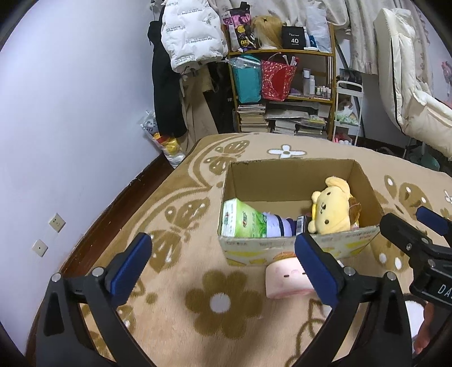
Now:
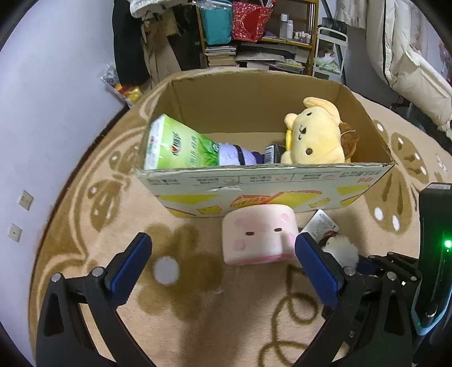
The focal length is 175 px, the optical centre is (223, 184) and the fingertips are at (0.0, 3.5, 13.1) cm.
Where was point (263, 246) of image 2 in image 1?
[295, 284]
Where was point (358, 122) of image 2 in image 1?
[364, 194]
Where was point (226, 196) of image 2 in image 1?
[272, 253]
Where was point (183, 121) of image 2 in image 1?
[236, 193]
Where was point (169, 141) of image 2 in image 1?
[241, 218]
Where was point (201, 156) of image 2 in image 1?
[258, 226]
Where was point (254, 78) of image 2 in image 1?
[291, 163]
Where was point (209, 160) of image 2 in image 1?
[262, 228]
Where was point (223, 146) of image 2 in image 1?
[268, 217]
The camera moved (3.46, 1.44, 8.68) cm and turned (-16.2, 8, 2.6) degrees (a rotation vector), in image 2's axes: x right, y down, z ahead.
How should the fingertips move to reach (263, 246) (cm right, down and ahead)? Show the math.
Same point in image 1: (295, 284)
Lens distortion: too large to triangulate
Depth by eye ≈ 14.3 cm
Right of the camera ≈ 3.5 cm
Down from the camera ≈ 5.4 cm
Offset = (right, down, depth) - fingertips = (3.5, 5.4, 14.3) - (0.0, 3.5, 13.1) = (3.5, 1.9, 1.2) cm
Between the fingers? no
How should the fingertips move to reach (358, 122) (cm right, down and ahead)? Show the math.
Same point in image 1: (364, 194)
Lens distortion: too large to triangulate
Depth by eye ≈ 16.1 cm
Right of the camera ≈ 17.2 cm
Down from the camera ≈ -7.9 cm
Offset = (right, down, depth) - fingertips = (17.2, -7.9, 16.1) - (0.0, 3.5, 13.1) = (17.2, -11.4, 3.0) cm
Between the fingers? no
